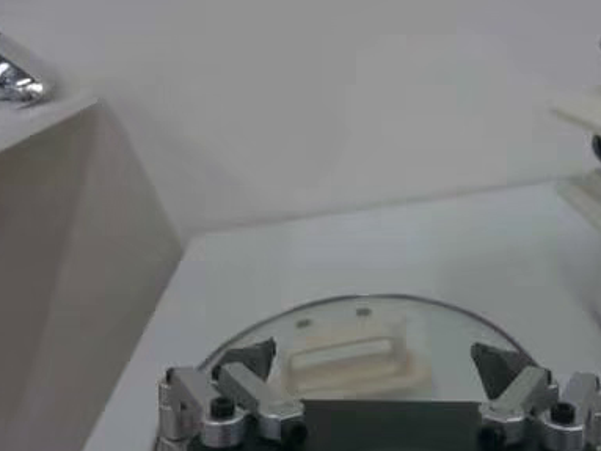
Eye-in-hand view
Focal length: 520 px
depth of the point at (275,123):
65.7 centimeters.
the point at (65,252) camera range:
74.7 centimeters.
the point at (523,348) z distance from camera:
38.8 centimeters.
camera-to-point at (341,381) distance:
35.3 centimeters.
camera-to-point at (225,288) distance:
56.6 centimeters.
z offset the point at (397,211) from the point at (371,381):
30.8 centimeters.
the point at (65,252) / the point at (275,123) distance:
34.6 centimeters.
